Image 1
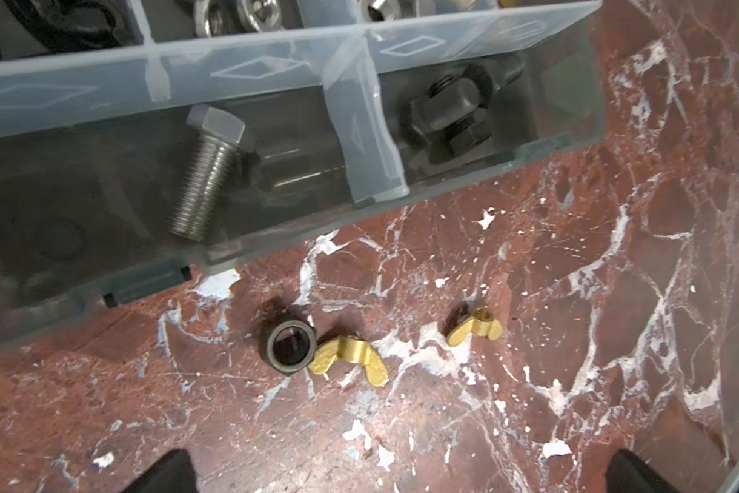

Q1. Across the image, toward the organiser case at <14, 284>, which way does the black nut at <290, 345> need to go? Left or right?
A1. Left.

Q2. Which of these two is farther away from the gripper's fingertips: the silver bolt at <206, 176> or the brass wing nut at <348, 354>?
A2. The silver bolt.

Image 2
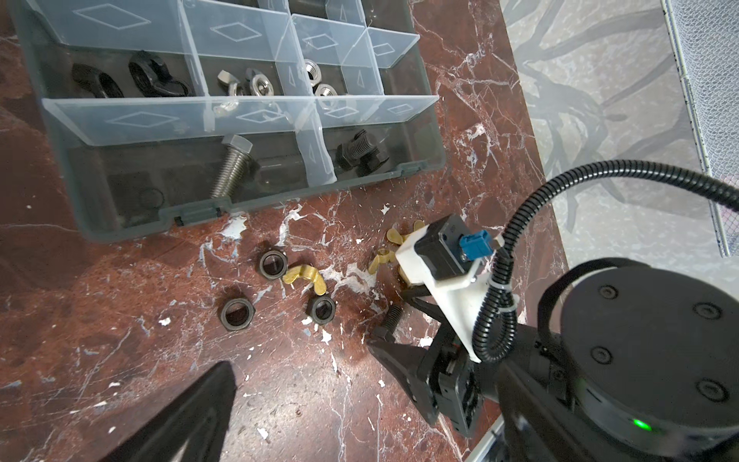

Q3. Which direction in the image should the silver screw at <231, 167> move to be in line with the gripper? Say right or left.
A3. Right.

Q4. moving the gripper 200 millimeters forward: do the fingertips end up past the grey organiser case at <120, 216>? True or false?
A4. True.

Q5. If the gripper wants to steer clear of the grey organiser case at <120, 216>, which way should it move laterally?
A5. Right.

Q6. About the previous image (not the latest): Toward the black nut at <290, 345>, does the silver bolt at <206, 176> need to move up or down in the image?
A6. Down.

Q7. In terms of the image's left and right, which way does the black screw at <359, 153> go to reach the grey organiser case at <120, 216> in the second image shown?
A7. Left.

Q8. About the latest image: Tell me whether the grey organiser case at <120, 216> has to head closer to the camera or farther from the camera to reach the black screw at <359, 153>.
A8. Farther.

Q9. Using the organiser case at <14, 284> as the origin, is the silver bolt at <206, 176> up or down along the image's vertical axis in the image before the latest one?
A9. Up.

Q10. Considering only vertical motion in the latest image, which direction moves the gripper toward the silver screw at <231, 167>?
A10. Up.

